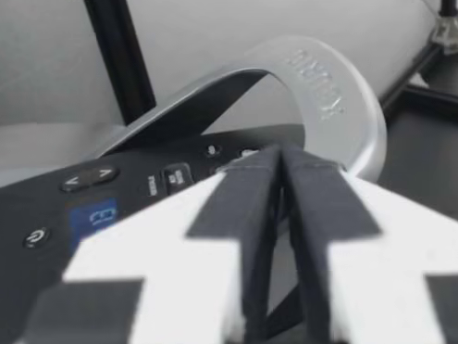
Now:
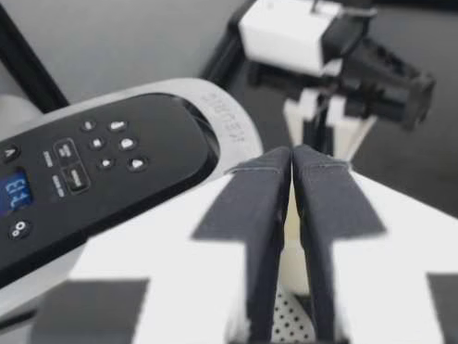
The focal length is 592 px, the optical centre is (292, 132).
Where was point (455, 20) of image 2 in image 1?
out of view
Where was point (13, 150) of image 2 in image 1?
[110, 170]
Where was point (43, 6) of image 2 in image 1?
[170, 43]
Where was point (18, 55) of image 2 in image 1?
[129, 86]
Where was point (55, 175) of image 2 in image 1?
hidden
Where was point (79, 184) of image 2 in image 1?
hidden
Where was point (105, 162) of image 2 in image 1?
hidden
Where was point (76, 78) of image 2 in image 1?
hidden
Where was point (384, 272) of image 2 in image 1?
on the gripper
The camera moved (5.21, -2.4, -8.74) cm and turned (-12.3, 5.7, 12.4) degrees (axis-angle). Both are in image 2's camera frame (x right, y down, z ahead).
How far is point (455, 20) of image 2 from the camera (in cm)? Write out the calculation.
In image 1: out of view, so can't triangulate
Estimated depth: about 70.1 cm
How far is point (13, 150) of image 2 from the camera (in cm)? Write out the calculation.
In image 1: (110, 170)
Lens distortion: small
Without the rotation = (110, 170) rotated by (12.3, -5.7, -12.4) degrees = (42, 89)
Disparity in y = 89 - 150 = -61 px
Pixels from centre = 89 - 132 = -43 px
Depth = (focal length * move down - pixels from centre * move ahead) / disparity = (592 * (-2.4) - (-43) * (-8.74)) / (-61) = (-1420.8 - 375.82) / (-61) = -1796.62 / (-61) = 29.5 cm
